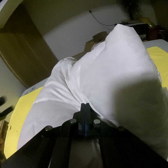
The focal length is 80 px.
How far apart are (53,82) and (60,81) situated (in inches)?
0.87

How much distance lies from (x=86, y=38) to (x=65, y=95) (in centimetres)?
163.6

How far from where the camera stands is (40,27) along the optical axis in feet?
4.04

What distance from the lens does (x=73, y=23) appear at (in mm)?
1238

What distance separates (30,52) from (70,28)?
35.55 inches

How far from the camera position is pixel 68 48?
1.65 meters

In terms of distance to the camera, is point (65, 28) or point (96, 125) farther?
point (65, 28)

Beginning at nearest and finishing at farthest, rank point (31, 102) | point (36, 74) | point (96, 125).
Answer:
point (96, 125) < point (31, 102) < point (36, 74)

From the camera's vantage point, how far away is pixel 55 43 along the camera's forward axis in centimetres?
155.6

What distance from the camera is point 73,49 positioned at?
5.516ft

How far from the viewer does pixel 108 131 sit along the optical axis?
0.06m

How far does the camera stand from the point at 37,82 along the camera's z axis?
1040mm

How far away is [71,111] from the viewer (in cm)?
13.9

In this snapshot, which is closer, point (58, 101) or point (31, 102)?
point (58, 101)

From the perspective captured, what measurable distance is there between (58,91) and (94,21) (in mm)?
1627

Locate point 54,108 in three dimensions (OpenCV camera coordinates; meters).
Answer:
(-0.059, 0.050, 0.148)

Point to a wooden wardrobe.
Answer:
[19, 42]

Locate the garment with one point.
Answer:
(112, 72)

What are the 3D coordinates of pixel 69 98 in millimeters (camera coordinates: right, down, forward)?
(-30, 29, 159)
